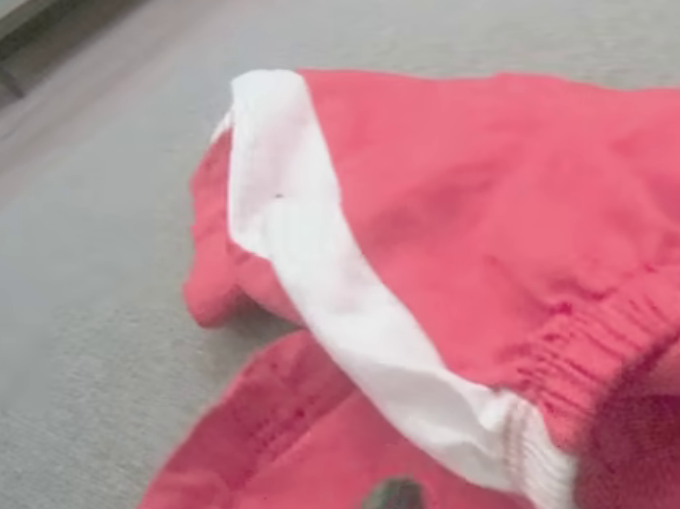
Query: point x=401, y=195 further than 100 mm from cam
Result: yes
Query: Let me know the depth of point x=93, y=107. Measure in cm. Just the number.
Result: 188.6
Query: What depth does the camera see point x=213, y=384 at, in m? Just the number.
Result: 0.256
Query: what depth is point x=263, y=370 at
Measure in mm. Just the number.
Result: 200
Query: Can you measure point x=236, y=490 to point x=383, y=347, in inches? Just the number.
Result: 2.0
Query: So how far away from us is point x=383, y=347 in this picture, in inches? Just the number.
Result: 6.5
